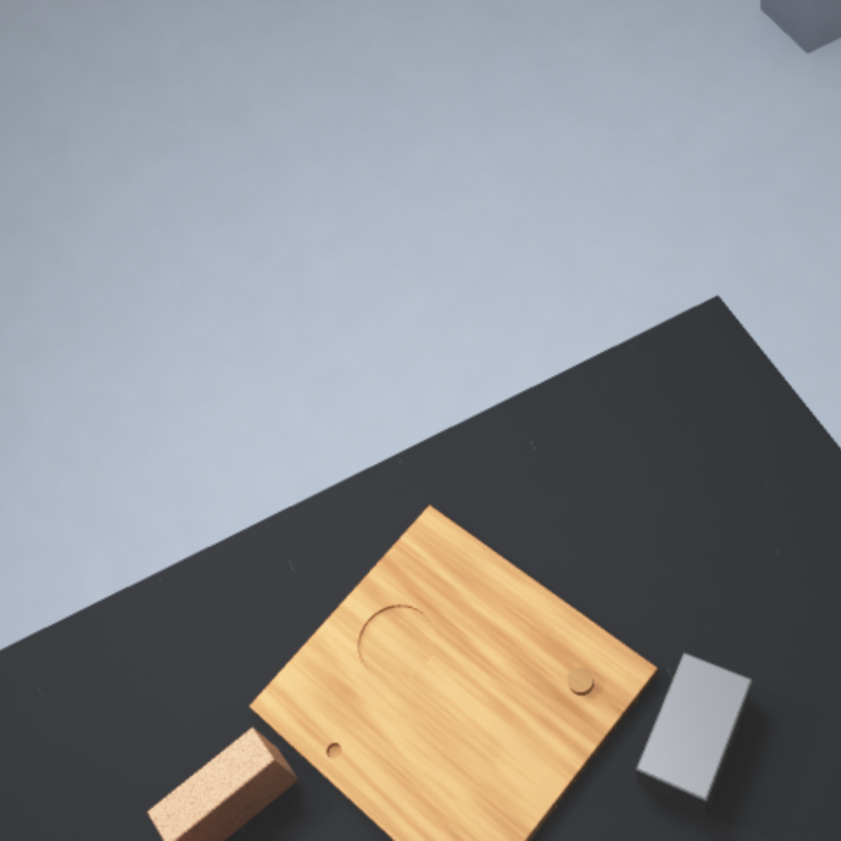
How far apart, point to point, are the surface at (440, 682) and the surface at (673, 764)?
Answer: 15.6 centimeters
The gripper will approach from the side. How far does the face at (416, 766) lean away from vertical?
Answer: 90°
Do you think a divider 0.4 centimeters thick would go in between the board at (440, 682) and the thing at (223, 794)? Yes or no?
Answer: yes
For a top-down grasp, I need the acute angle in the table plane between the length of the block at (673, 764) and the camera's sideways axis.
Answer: 62°
